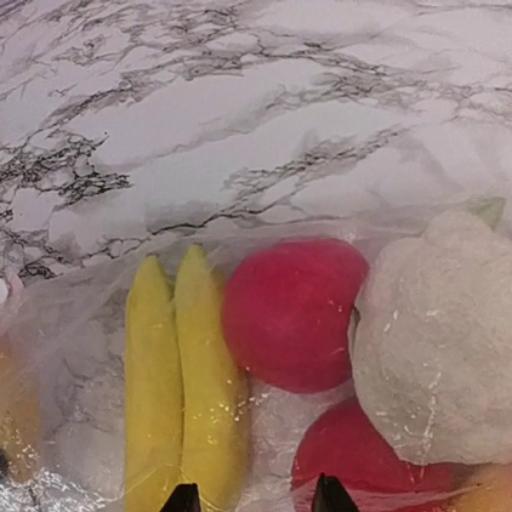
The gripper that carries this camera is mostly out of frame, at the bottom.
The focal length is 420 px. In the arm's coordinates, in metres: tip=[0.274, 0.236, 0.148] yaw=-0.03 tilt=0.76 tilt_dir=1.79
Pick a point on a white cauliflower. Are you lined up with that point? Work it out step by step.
White cauliflower: at (456, 345)
Where the gripper would land if lowered straight down: (308, 440)
Gap right in the image ≈ 0.066 m
Gap up in the image ≈ 0.041 m
Image right, in the arm's axes = (cos(yaw), sin(yaw)) = (cos(-0.03), sin(-0.03)) = (1.000, -0.030)
Image up, in the arm's axes = (-sin(yaw), cos(yaw)) = (0.030, 1.000)
Move = gap right * image right + gap up * image up = 0.066 * (1.000, -0.030) + 0.041 * (0.030, 1.000) = (0.067, 0.039) m
Target = tip + move = (0.274, 0.236) + (0.067, 0.039) = (0.341, 0.275) m
Length of the move = sqrt(0.067^2 + 0.039^2) = 0.078 m
Lined up (within 0.02 m)? 0.078 >= 0.02, so no
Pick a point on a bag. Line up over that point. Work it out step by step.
Bag: at (390, 351)
Where the gripper would land if lowered straight down: (308, 440)
Gap right in the image ≈ 0.040 m
Gap up in the image ≈ 0.041 m
Image right, in the arm's axes = (cos(yaw), sin(yaw)) = (cos(-0.03), sin(-0.03)) = (1.000, -0.030)
Image up, in the arm's axes = (-sin(yaw), cos(yaw)) = (0.030, 1.000)
Move = gap right * image right + gap up * image up = 0.040 * (1.000, -0.030) + 0.041 * (0.030, 1.000) = (0.041, 0.040) m
Target = tip + move = (0.274, 0.236) + (0.041, 0.040) = (0.315, 0.276) m
Length of the move = sqrt(0.041^2 + 0.040^2) = 0.057 m
Lined up before the move (within 0.02 m)? 0.057 >= 0.02, so no
